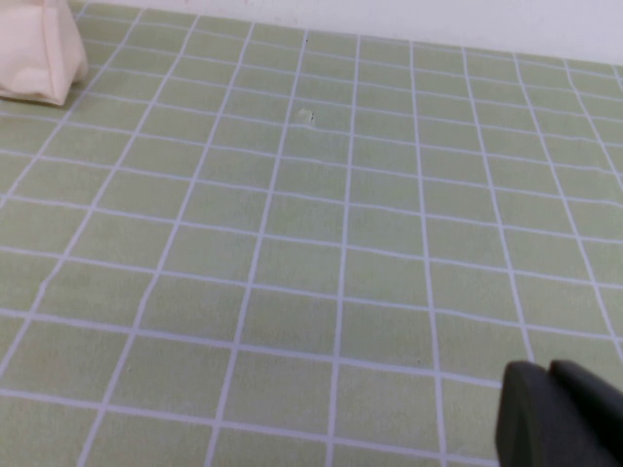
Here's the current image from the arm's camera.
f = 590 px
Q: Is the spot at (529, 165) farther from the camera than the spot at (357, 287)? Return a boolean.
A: True
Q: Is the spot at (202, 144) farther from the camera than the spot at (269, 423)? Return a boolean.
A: True
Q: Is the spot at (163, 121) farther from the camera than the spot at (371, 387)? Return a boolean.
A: True
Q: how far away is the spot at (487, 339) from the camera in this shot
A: 30.8 centimeters
